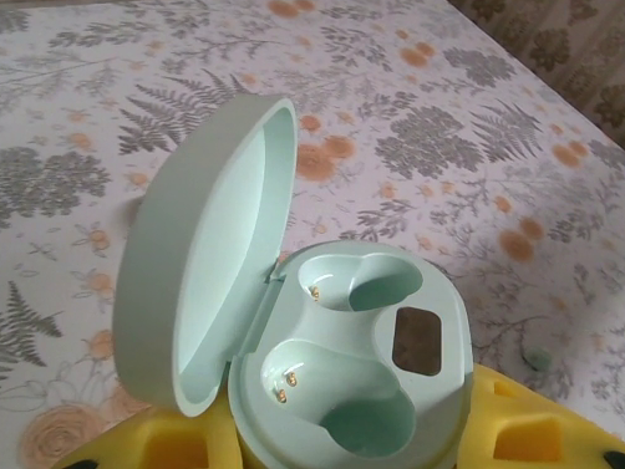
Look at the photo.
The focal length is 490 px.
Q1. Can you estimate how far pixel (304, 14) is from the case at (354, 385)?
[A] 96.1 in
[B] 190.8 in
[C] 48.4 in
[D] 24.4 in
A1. D

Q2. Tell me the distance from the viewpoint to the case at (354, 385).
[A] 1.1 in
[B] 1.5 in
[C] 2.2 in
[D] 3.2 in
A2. D

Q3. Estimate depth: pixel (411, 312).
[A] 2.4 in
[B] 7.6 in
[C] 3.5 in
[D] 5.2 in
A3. C

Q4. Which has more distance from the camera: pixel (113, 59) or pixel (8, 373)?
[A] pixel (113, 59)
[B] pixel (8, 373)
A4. A

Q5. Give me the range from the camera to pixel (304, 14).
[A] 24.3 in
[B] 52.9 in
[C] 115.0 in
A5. A

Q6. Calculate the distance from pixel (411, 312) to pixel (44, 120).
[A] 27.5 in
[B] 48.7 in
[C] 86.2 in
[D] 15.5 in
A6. D

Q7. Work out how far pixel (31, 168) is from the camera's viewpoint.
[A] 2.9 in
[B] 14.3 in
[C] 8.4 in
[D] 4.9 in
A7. B

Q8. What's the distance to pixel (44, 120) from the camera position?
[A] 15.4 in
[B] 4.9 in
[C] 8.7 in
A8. A

